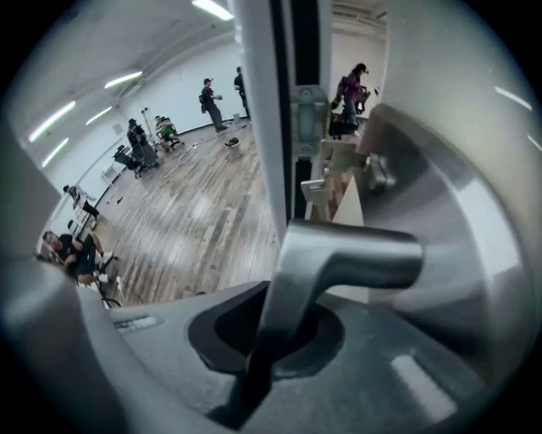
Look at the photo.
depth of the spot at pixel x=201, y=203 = 1.55 m.
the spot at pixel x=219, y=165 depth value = 2.04 m.
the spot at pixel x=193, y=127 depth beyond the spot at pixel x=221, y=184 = 2.03 m.
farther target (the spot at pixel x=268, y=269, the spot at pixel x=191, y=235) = The spot at pixel x=191, y=235.
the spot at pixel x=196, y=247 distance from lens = 1.19 m.
